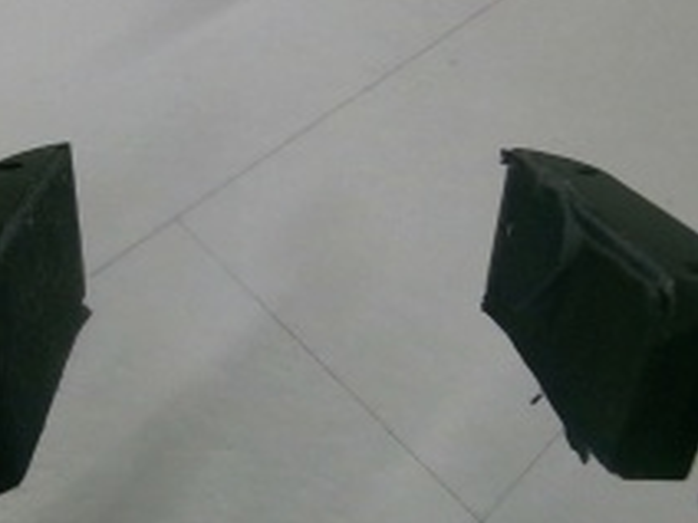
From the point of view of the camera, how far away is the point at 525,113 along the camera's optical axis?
0.202m

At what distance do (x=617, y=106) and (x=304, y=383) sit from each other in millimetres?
122

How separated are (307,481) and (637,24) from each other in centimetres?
17.3

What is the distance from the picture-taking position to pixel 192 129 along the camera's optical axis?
0.181 meters

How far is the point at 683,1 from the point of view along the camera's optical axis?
24.0 centimetres

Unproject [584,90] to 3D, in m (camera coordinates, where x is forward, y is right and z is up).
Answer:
(0.210, 0.064, 0.047)

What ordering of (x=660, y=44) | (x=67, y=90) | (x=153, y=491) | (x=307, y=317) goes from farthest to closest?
(x=660, y=44)
(x=67, y=90)
(x=307, y=317)
(x=153, y=491)

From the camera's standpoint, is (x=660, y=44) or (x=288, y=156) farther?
(x=660, y=44)

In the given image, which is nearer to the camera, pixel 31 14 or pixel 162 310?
pixel 162 310

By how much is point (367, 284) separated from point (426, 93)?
0.210 ft

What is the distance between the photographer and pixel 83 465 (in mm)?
133

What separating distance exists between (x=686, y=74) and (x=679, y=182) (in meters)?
0.042

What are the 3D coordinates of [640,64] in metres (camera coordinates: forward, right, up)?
(0.220, 0.082, 0.057)

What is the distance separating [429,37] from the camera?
21.2 centimetres

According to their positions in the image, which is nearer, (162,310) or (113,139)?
(162,310)

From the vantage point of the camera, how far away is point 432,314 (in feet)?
0.540

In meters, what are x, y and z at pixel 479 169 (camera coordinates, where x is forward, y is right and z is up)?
(0.189, 0.032, 0.023)

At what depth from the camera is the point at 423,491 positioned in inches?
5.65

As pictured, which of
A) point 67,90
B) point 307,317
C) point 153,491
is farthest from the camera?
point 67,90

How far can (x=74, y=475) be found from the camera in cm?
13.2

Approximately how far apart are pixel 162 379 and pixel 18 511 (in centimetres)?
3.7

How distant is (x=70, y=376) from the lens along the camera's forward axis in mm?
141

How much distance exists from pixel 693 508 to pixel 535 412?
0.034 meters
